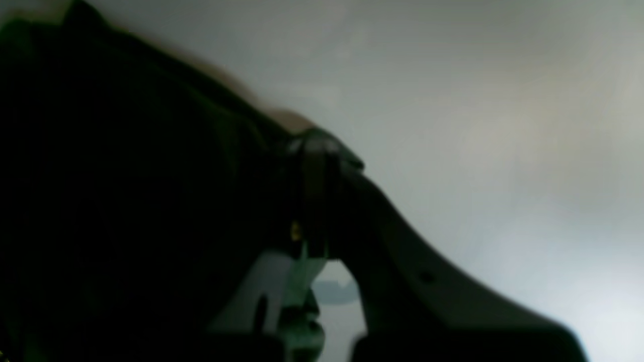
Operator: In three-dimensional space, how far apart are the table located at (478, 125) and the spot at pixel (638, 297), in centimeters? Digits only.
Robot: 13.1
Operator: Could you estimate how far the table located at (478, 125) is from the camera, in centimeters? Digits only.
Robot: 14.6
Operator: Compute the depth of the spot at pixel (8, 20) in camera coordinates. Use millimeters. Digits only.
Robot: 153
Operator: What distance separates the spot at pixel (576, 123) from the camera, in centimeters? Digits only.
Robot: 14.2
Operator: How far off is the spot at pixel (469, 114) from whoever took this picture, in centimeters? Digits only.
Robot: 14.6
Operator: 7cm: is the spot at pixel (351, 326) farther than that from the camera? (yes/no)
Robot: Yes.
